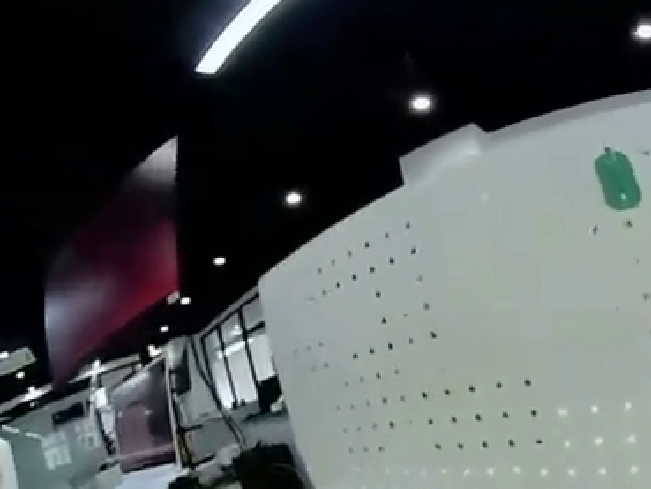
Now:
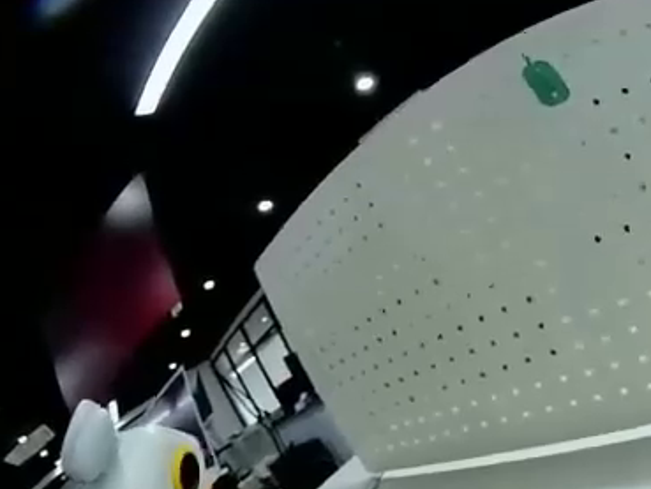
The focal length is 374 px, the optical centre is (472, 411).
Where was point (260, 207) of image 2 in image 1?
[289, 199]
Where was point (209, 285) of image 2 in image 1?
[219, 261]
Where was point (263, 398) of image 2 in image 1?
[243, 386]
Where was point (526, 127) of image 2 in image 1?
[581, 225]
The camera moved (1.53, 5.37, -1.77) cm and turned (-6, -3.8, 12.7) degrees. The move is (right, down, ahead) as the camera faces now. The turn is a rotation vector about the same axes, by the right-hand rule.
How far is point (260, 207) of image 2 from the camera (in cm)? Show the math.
Match in image 1: (289, 199)
Lens distortion: too large to triangulate
Depth by eye ≈ 293.4 cm
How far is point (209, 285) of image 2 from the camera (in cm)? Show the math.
Match in image 1: (219, 261)
Lens distortion: too large to triangulate
Depth by eye ≈ 367.7 cm
